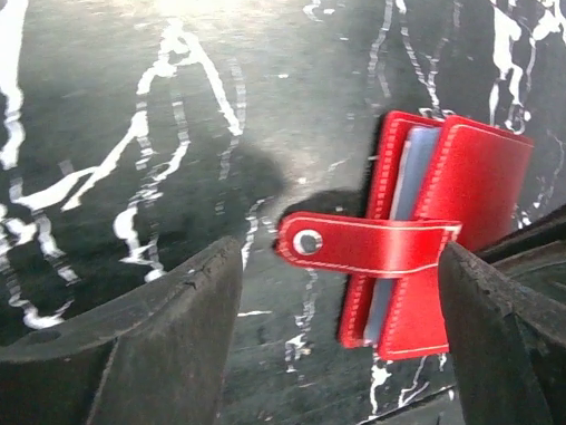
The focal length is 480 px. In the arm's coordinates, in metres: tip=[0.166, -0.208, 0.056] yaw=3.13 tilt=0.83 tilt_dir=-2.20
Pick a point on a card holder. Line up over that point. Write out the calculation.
Card holder: at (467, 197)
Where the gripper would land: (283, 217)
Offset right in the image ~ 0.072 m
Offset up in the image ~ 0.003 m
Image right, in the arm's axes = (cos(yaw), sin(yaw)) = (cos(3.13), sin(3.13)) = (-1.000, 0.012)
Image up, in the arm's axes = (-sin(yaw), cos(yaw)) = (-0.012, -1.000)
Move = offset right * image right + offset up * image up = 0.072 * (-1.000, 0.012) + 0.003 * (-0.012, -1.000) = (-0.072, -0.002) m
Goal = tip + move = (0.166, -0.208) + (-0.072, -0.002) = (0.094, -0.210) m
Length of the move = sqrt((-0.072)**2 + (-0.002)**2) = 0.072 m
Already lined up (within 0.02 m)? 0.072 >= 0.02, so no
